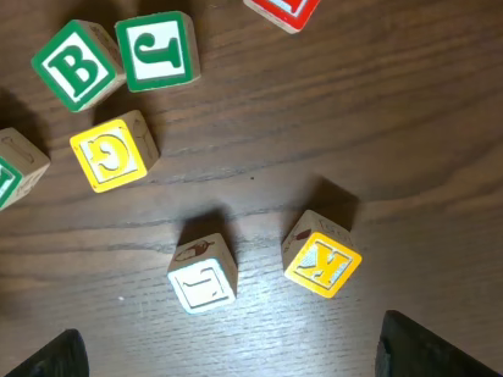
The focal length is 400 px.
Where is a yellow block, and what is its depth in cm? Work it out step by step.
Location: (324, 265)
Edge pixels: (300, 249), (345, 281)
Apparent size = sqrt((345 - 300)^2 + (281 - 249)^2) = 55 px
Real size: about 3.0 cm
Distance from the camera = focal length * real size / apparent size = 400 * 3.0 / 55 = 21.8 cm
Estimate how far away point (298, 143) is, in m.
0.214
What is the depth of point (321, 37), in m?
0.194
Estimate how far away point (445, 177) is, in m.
0.215
